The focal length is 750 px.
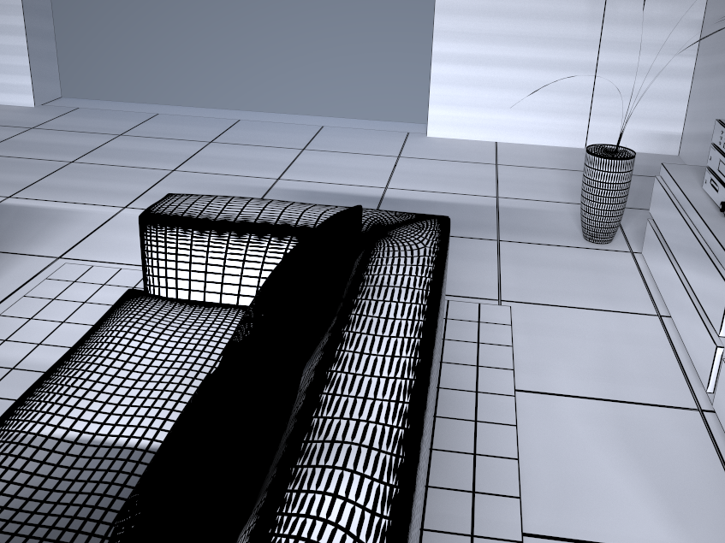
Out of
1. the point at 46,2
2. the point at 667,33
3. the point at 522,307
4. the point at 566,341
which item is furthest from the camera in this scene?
the point at 46,2

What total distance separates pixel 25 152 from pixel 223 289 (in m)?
2.86

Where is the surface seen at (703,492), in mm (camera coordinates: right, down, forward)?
(888, 573, 1995)

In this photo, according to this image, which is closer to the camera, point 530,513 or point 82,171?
point 530,513

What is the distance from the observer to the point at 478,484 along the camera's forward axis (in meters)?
2.00

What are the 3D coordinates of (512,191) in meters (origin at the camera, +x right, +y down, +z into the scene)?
(0.83, -0.44, 4.11)

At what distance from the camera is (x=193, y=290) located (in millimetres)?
2221

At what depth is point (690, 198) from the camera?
273cm

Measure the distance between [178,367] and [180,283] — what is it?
1.23 ft

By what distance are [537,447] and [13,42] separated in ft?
15.7

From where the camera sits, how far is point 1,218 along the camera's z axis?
354 cm

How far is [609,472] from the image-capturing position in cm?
206

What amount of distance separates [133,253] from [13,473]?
1.76 metres

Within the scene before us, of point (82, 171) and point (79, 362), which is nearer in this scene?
point (79, 362)

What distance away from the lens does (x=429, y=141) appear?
4.97 metres

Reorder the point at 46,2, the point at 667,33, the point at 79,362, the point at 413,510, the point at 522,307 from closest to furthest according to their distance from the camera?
the point at 413,510
the point at 79,362
the point at 522,307
the point at 667,33
the point at 46,2

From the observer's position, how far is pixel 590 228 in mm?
3413

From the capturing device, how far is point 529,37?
4690mm

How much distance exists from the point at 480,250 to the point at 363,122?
2306 millimetres

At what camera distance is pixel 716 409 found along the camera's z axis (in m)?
2.24

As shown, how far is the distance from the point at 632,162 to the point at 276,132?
8.36 ft

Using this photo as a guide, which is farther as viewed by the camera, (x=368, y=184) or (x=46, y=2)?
(x=46, y=2)

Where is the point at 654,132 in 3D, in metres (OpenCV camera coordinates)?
(1.91, -0.91, 4.82)
